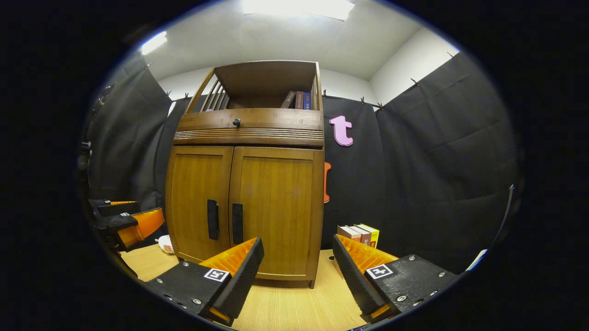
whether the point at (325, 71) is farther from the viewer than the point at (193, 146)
Yes.
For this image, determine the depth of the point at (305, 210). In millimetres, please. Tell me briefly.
430 mm.
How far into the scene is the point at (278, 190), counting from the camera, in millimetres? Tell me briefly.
Roughly 440 mm.
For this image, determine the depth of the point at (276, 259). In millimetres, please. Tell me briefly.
It's 405 mm away.
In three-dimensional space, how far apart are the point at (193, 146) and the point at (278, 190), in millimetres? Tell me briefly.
Roughly 367 mm.
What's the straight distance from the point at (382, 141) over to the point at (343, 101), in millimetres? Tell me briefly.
Just about 566 mm.
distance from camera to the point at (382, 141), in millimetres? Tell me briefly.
About 1144 mm.
